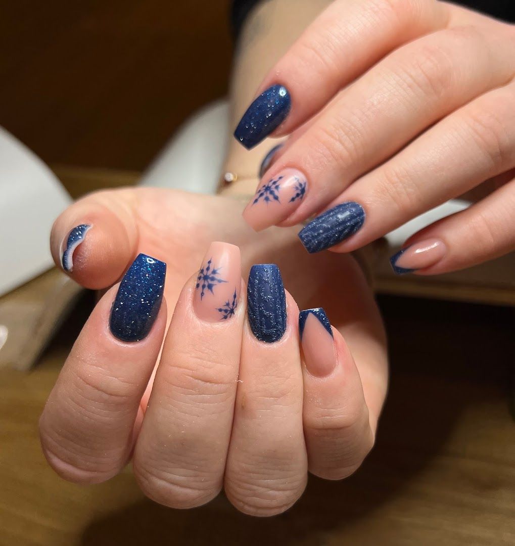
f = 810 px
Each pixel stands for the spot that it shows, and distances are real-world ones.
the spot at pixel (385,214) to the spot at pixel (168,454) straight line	7.5 cm
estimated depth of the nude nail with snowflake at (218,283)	17.6 cm
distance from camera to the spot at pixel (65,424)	17.7 cm
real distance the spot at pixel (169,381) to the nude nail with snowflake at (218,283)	2.4 cm
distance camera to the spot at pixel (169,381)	17.5 cm
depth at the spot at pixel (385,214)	19.4 cm
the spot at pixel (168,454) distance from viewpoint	17.8 cm
